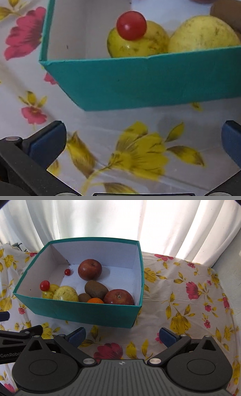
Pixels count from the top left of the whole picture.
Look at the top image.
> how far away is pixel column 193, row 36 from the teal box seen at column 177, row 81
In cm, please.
3.9
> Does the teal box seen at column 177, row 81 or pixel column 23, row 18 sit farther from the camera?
pixel column 23, row 18
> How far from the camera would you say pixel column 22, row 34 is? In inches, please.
13.1
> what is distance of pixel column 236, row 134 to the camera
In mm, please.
117
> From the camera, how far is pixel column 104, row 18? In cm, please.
31.8
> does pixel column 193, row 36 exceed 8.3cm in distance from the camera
yep
